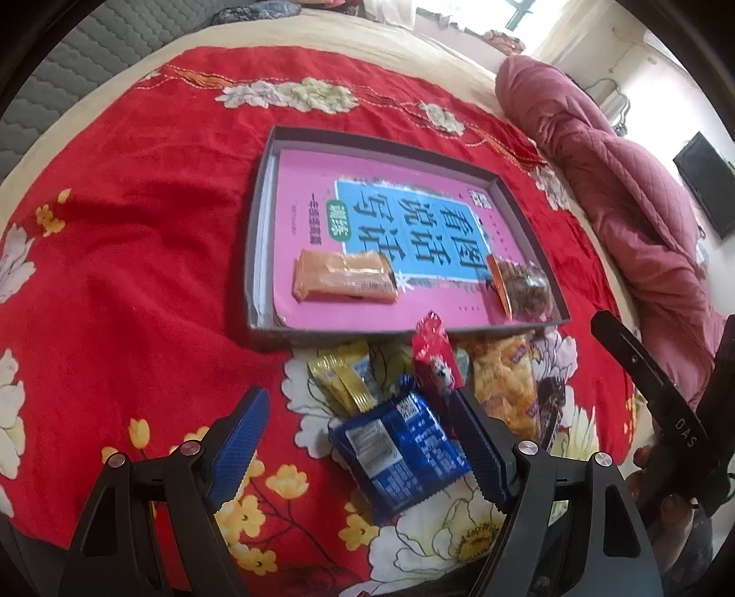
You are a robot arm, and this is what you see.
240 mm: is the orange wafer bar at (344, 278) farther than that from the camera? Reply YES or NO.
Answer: NO
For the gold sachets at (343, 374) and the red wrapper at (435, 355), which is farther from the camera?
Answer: I think the gold sachets.
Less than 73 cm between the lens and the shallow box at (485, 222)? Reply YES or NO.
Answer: YES
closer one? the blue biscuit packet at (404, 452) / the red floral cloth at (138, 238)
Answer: The blue biscuit packet is the nearer one.
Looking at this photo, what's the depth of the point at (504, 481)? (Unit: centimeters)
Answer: Estimated at 6.2 cm.
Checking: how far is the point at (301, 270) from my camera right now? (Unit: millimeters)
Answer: 192 mm from the camera.
